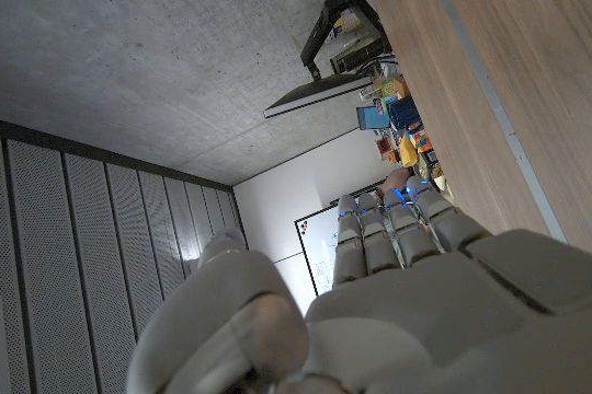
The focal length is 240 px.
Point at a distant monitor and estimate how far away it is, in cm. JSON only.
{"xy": [327, 89], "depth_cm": 79.4}
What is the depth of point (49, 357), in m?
0.990
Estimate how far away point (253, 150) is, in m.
2.139
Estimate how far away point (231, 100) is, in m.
1.491
